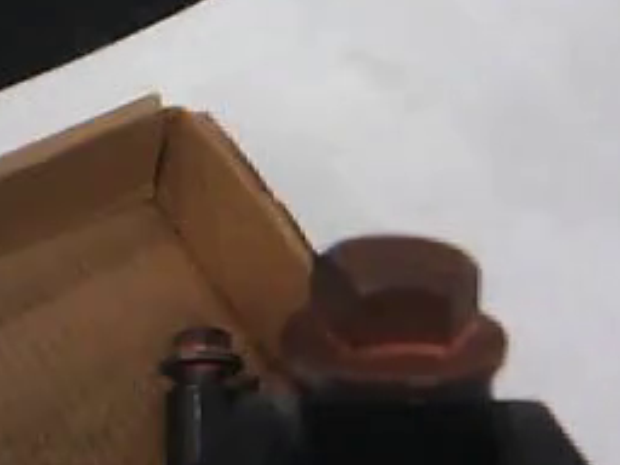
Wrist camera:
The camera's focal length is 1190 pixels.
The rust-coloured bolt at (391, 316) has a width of 1.6 centimetres.
